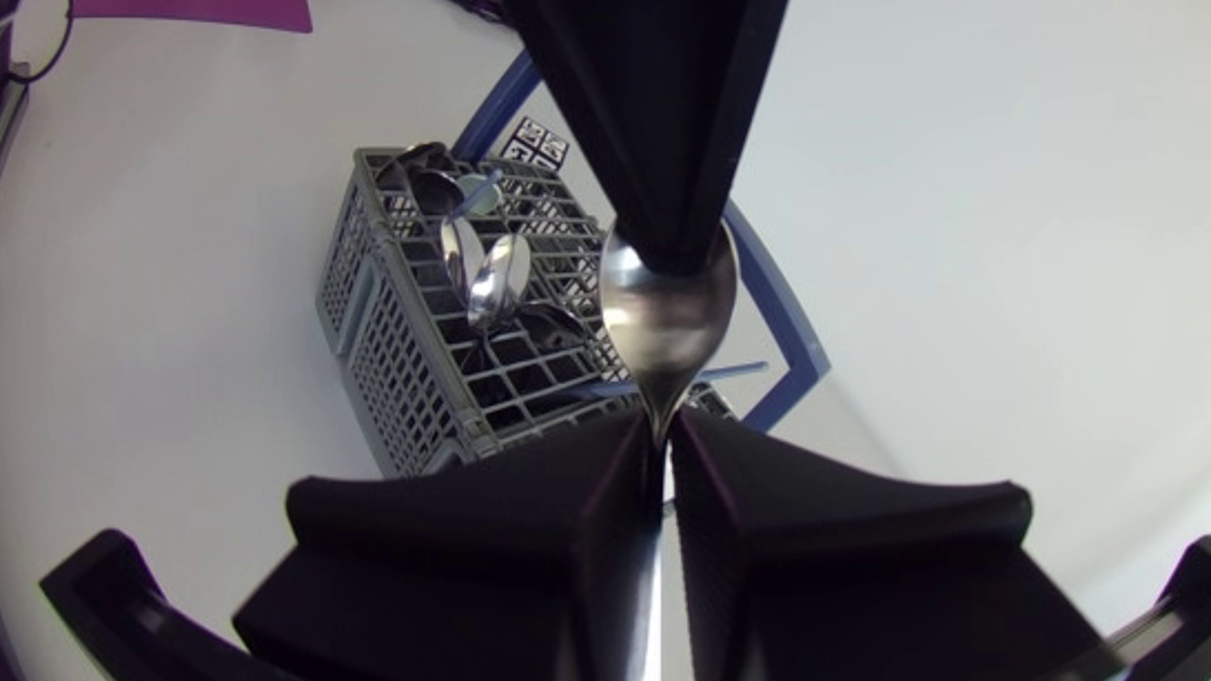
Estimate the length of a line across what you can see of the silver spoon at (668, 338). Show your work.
True size ≈ 2.2 cm
Edge pixels: (613, 342), (724, 336)
Size in pixels = √((724 - 613)² + (342 - 336)²) = 111 px
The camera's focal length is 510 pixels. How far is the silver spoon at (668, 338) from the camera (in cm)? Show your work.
Distance = focal length · true size / size in pixels = 510 · 2.2 / 111 = 10.1 cm
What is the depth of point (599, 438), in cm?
7.9
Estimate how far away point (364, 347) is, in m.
0.225
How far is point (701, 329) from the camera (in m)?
0.097
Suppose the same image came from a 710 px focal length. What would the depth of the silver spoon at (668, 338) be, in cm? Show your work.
Distance = focal length · true size / size in pixels = 710 · 2.2 / 111 = 14.1 cm
